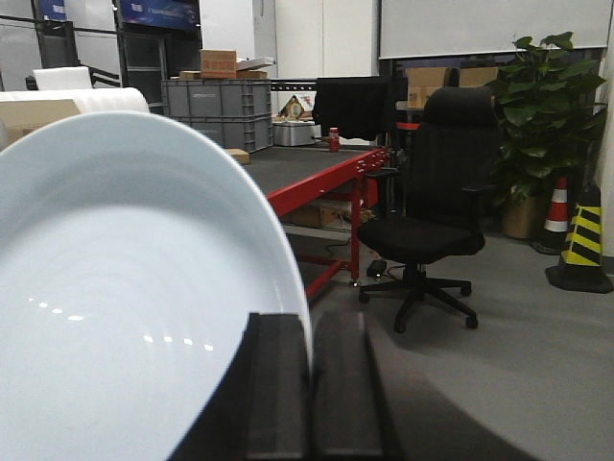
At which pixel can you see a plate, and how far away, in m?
126,289, 0.17 m

